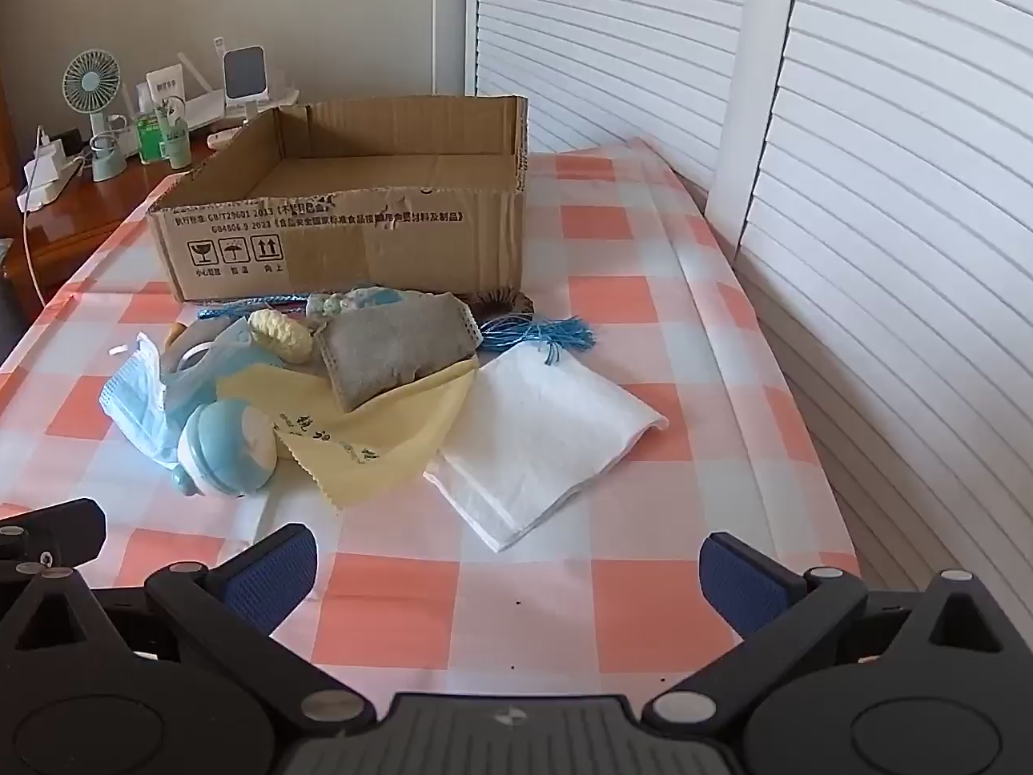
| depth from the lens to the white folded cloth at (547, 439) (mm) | 284 |
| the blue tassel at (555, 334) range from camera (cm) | 34.6 |
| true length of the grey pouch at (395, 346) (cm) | 9.0 |
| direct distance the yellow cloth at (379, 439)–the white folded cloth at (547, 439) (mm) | 82 |
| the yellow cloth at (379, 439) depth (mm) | 289 |
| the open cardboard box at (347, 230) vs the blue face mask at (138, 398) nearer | blue face mask |
